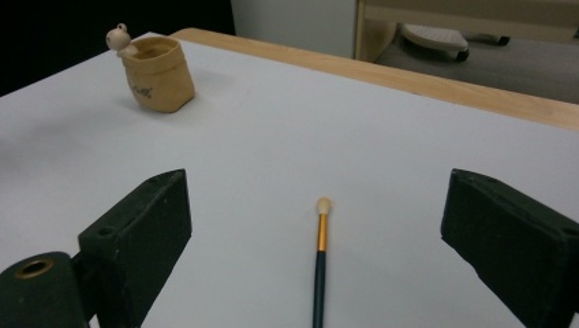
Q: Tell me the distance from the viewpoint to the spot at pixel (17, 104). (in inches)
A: Approx. 17.4 in.
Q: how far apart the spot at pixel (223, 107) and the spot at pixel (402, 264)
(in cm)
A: Approx. 28.7 cm.
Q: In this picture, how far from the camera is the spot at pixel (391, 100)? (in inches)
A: Approx. 14.8 in.
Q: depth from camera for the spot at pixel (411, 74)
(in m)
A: Approx. 0.455 m.
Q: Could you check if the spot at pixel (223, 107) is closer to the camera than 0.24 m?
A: No.
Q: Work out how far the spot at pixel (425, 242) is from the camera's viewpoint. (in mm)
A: Approx. 229 mm.
